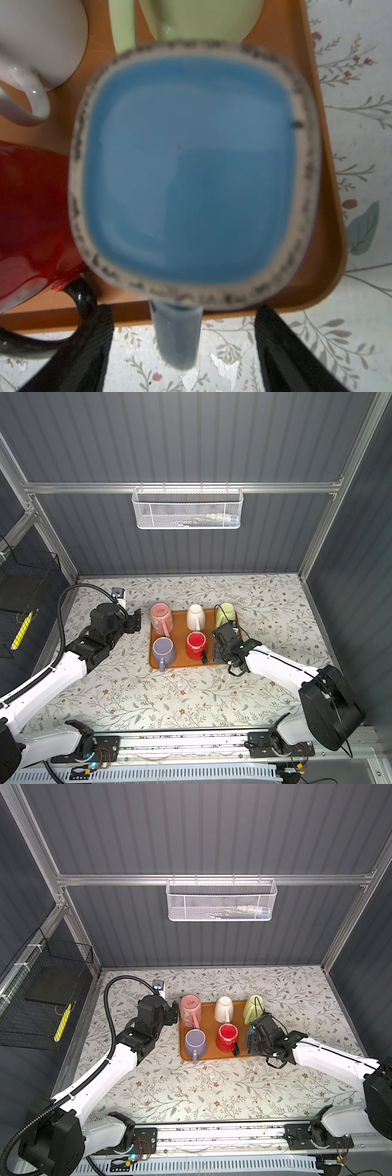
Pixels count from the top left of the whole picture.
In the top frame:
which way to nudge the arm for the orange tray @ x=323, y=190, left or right right
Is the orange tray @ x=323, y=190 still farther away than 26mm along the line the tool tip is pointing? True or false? true
